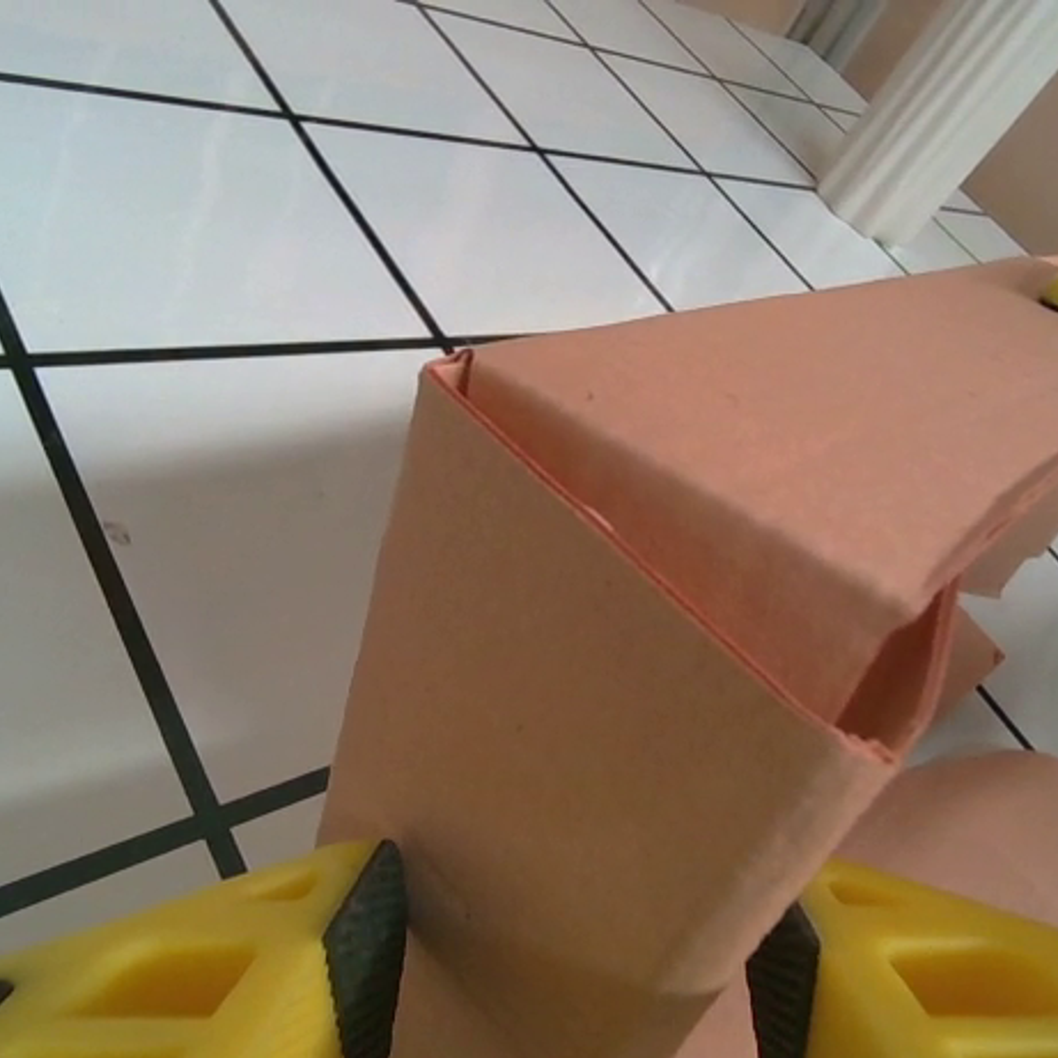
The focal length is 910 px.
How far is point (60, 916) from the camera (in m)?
0.121
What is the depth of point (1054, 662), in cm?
27.7
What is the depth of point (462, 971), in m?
0.087
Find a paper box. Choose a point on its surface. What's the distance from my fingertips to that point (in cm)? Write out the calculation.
Where the fingertips would meet: at (574, 886), depth ≈ 9.4 cm
Paper box: at (685, 538), depth ≈ 5.9 cm
Forward = object depth − fingertip depth = 5.9 − 9.4 = -3.5 cm
Right of the fingertips ≈ 0.7 cm
Down from the fingertips ≈ -3.5 cm
Straight-line distance = √(forward² + right² + down²) = √((-3.5)² + 0.7² + (-3.5)²) = 5.0 cm
